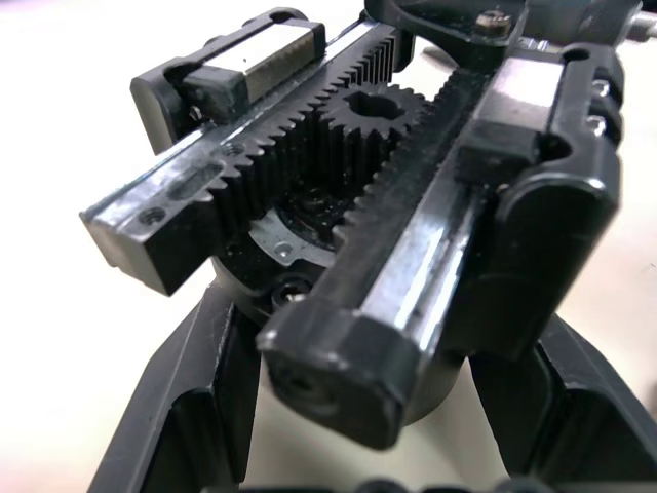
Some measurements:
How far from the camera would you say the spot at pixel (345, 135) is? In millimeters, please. I'd say 62mm.
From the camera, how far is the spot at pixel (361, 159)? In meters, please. It's roughly 0.064m from the lens.
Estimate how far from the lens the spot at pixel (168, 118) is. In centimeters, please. It's 6.4cm away.
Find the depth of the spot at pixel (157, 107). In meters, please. About 0.063m from the camera.
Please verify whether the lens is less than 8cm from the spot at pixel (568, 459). Yes
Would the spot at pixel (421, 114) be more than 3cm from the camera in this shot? Yes
